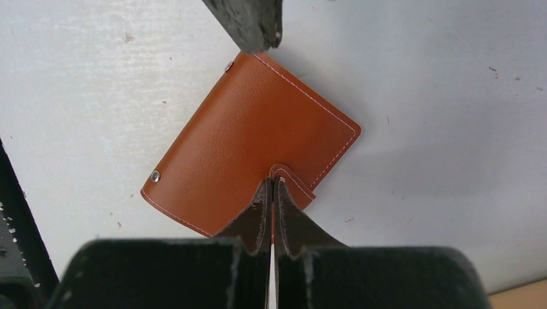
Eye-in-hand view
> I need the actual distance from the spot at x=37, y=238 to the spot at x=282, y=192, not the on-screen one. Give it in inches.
About 7.3 in
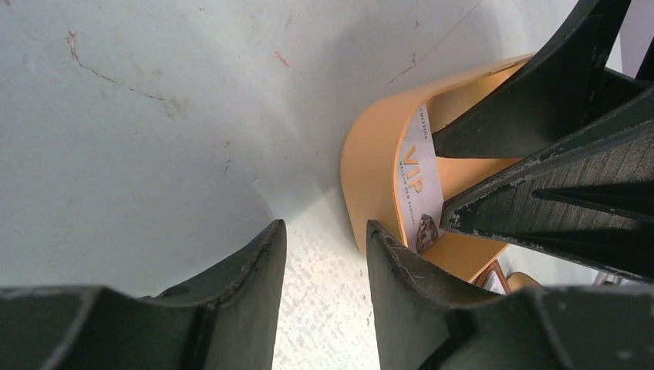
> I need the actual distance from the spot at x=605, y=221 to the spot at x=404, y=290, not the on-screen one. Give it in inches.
About 3.8 in
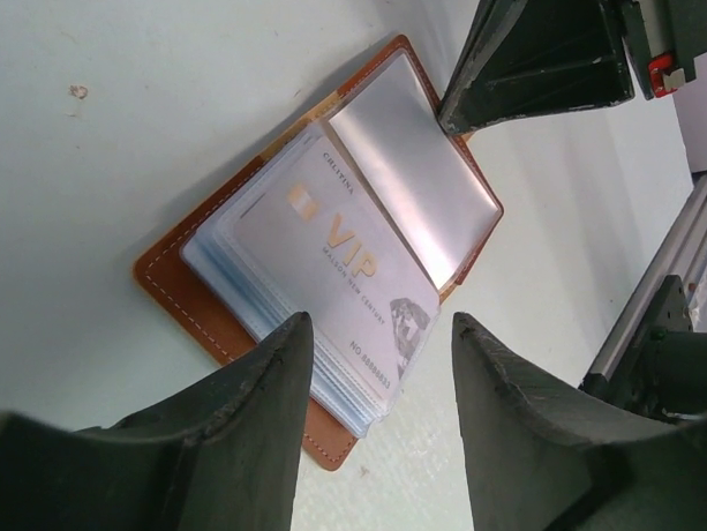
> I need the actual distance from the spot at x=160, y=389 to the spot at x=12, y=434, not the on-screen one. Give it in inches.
About 4.8 in
